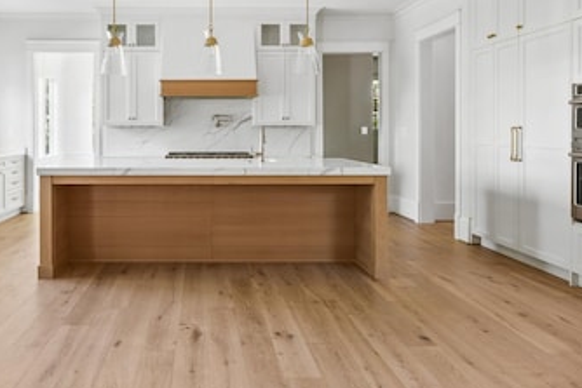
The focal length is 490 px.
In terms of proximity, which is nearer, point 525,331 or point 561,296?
point 525,331

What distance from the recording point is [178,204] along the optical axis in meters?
3.88

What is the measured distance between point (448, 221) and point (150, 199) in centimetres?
374

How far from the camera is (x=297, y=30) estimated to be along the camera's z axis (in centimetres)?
608

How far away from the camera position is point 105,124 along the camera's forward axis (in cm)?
574

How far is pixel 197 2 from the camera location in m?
5.47

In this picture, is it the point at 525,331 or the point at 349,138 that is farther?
the point at 349,138

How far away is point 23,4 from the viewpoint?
17.3 ft

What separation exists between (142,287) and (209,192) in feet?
3.10

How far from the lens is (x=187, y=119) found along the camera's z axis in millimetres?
6160

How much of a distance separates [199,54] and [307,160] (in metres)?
2.35

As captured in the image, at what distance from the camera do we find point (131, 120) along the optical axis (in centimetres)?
578

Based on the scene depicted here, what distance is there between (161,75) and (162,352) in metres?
4.11

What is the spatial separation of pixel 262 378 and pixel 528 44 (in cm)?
330

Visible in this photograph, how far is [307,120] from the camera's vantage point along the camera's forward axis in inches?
245

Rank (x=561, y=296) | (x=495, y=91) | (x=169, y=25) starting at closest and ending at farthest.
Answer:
(x=561, y=296), (x=495, y=91), (x=169, y=25)

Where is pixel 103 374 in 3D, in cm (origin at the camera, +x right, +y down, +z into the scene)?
(-82, 78, 214)

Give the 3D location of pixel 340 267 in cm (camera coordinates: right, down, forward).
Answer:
(35, 54, 404)

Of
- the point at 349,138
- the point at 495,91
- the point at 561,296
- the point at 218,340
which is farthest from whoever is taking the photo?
the point at 349,138

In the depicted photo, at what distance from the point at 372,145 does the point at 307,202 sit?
4.24 m

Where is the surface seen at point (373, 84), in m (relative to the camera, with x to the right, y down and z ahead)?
(1.24, -1.73, 7.73)

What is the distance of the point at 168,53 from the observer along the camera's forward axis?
568cm
